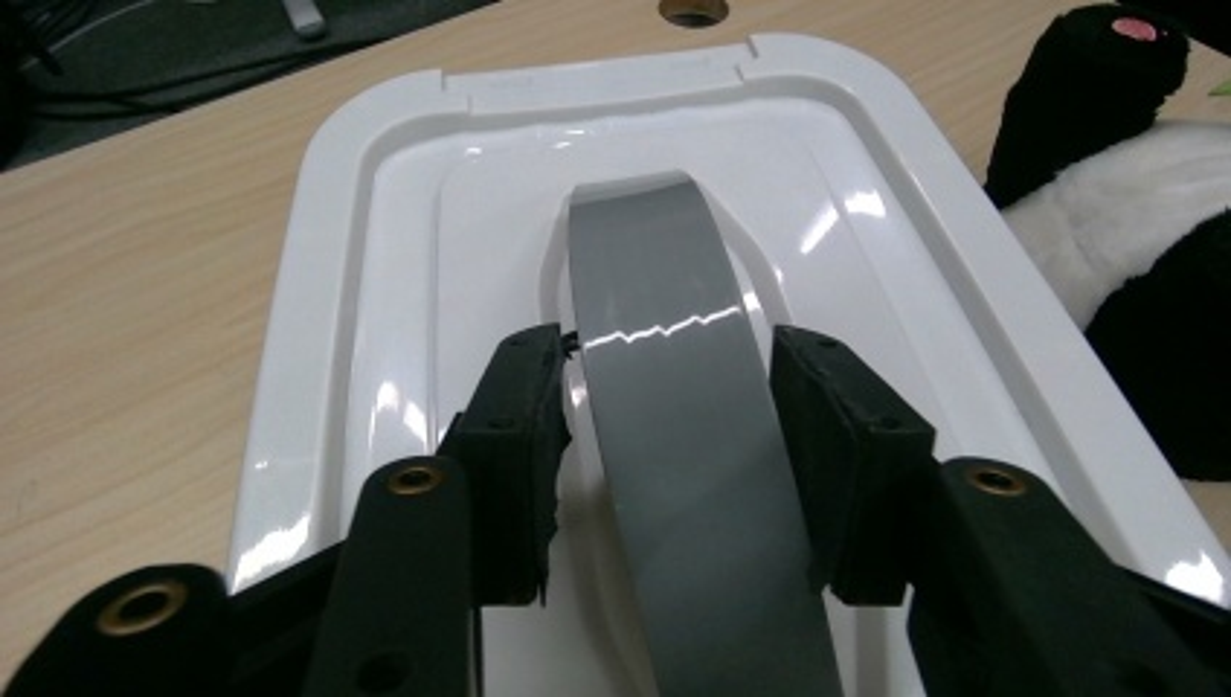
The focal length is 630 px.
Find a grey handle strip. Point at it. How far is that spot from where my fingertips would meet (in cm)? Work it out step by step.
Where the fingertips would meet: pixel (669, 390), depth ≈ 11.4 cm
Grey handle strip: pixel (680, 402), depth ≈ 9.7 cm
Forward = object depth - fingertip depth = 9.7 - 11.4 = -1.7 cm
Right of the fingertips ≈ 0.0 cm
Down from the fingertips ≈ 0.1 cm
Straight-line distance = √(forward² + right² + down²) = √((-1.7)² + 0.0² + 0.1²) = 1.7 cm
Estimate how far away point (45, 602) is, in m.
0.232
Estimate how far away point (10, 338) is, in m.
0.296
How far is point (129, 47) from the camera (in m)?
1.511
